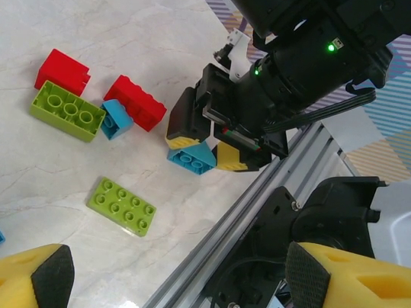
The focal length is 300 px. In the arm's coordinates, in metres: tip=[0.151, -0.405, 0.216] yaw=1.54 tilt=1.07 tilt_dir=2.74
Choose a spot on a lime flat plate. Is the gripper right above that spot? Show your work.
Lime flat plate: pixel (120, 206)
Where the gripper would land: (45, 291)
Error right in the picture ~ 0.053 m
Error up in the picture ~ 0.075 m
Picture right, in the arm's axes = (cos(yaw), sin(yaw)) = (cos(1.54), sin(1.54)) = (0.031, 1.000)
Picture up, in the arm's axes = (-sin(yaw), cos(yaw)) = (-1.000, 0.031)
Move = error right * picture right + error up * picture up = 0.053 * (0.031, 1.000) + 0.075 * (-1.000, 0.031) = (-0.073, 0.055) m
Goal = tip + move = (0.151, -0.405) + (-0.073, 0.055) = (0.078, -0.350) m
Length of the move = sqrt((-0.073)**2 + 0.055**2) = 0.091 m
Lined up (within 0.02 m)? 0.091 >= 0.02, so no
